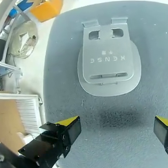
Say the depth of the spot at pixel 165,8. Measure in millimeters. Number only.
115
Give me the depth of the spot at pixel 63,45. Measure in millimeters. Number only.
162
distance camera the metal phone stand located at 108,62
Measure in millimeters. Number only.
113
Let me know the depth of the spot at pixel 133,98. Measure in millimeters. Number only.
121
